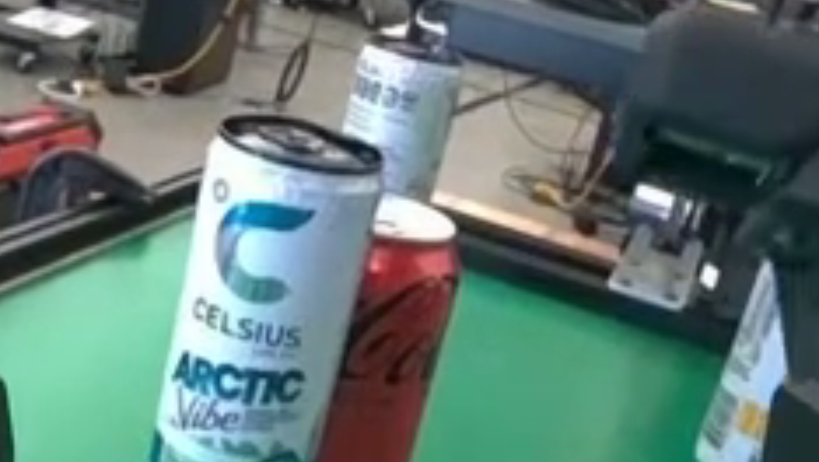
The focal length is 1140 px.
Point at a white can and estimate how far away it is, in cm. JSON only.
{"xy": [292, 173], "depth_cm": 33.4}
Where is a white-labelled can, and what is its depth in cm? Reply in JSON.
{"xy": [736, 425], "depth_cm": 53.3}
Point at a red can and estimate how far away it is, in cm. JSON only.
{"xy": [407, 292], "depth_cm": 40.1}
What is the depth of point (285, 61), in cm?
414.6
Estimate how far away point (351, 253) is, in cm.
35.3
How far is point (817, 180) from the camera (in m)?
0.216
